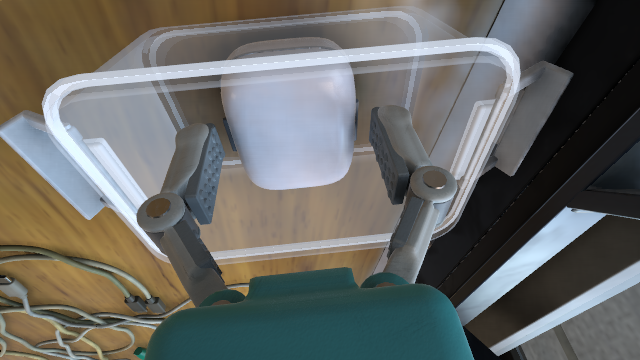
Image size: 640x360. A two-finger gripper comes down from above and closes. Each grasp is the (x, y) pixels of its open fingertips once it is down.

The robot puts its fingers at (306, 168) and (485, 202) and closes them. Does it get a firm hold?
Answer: Yes

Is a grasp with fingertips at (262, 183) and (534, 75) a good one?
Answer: No

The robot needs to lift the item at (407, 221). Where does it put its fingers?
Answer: [[315, 224], [530, 128]]

